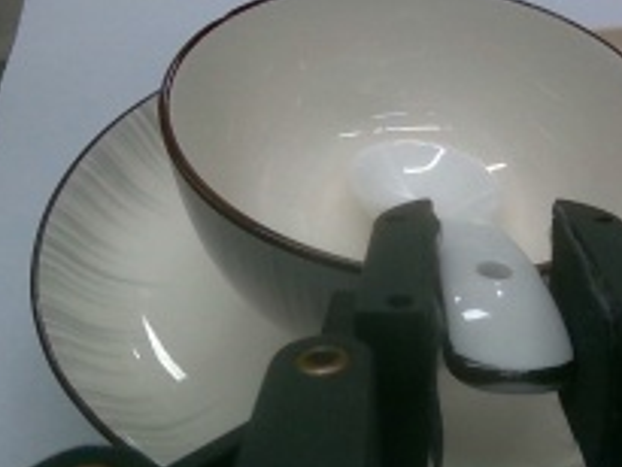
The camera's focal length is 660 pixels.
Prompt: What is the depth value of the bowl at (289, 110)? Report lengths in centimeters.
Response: 19.1

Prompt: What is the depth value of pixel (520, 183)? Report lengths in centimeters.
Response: 18.3

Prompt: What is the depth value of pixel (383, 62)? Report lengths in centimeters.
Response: 19.4

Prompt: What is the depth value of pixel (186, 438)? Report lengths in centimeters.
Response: 16.6

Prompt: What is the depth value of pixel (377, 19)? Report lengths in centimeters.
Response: 19.0

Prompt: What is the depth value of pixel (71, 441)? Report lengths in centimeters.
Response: 18.3

